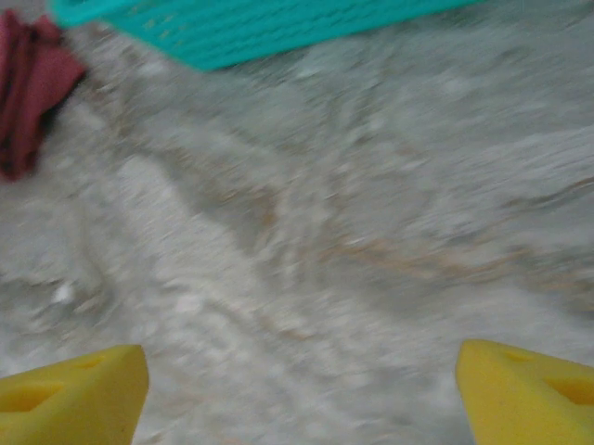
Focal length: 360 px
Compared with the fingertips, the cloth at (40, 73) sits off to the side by 272 mm left.
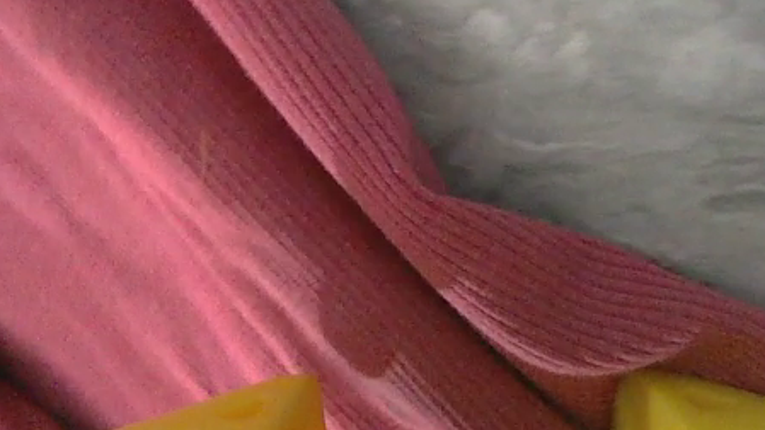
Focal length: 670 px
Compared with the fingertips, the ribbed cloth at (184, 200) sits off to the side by 44 mm left.
